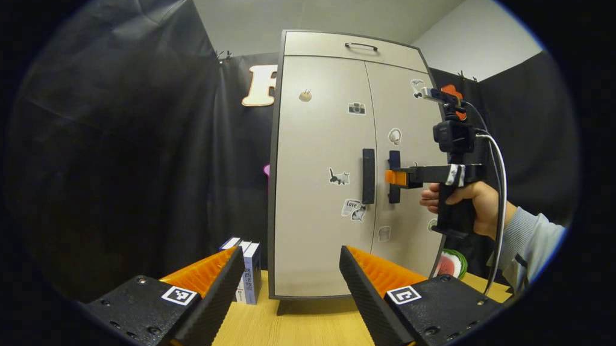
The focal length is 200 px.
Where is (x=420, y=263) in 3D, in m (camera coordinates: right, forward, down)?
(0.354, 0.462, 0.322)

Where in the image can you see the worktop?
(292, 330)

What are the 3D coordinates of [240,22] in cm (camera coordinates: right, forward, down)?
(-62.4, 124.0, -167.3)

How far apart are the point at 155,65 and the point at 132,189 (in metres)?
0.43

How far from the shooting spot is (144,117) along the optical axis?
15.31 inches

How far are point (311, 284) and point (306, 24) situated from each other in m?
2.27

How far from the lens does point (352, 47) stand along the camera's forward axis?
0.49m

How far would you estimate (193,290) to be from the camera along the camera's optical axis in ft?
0.23

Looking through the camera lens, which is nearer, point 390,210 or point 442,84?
point 390,210

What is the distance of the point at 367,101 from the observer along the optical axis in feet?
1.57

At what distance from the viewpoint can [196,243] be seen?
73.9 centimetres

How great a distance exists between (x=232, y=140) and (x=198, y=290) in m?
0.91

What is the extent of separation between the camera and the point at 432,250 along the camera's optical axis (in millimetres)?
466

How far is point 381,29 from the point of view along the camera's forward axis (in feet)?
4.66

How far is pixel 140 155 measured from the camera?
399 millimetres

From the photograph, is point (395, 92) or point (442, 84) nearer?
point (395, 92)

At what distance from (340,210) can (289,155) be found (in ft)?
0.64
